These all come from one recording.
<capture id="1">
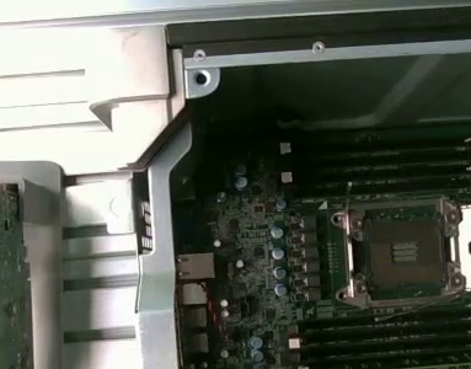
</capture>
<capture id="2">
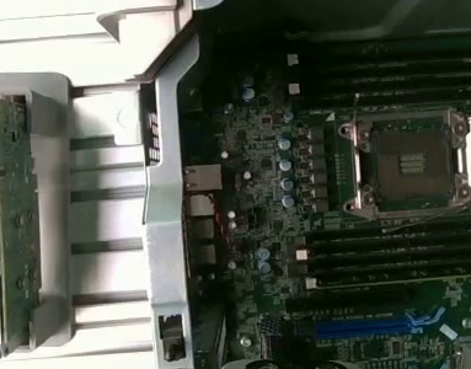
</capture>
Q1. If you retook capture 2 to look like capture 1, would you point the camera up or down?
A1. Up

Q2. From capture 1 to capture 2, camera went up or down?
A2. Down

